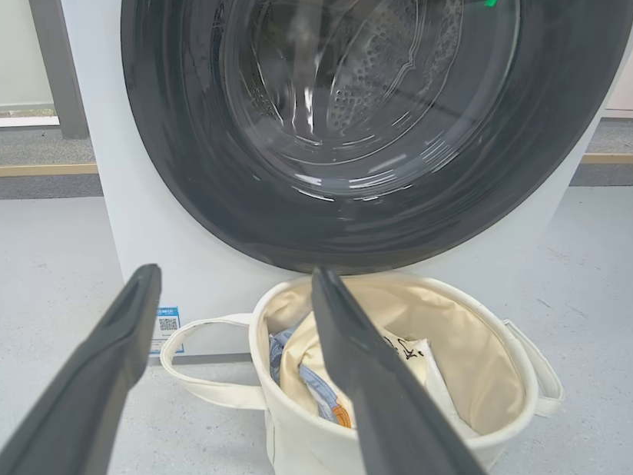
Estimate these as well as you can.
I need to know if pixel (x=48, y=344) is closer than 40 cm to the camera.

no

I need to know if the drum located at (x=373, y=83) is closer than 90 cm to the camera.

yes

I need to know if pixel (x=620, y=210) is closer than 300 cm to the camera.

yes

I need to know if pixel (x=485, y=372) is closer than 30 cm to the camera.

no

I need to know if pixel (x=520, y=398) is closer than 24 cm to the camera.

no

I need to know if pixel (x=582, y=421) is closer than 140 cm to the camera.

yes

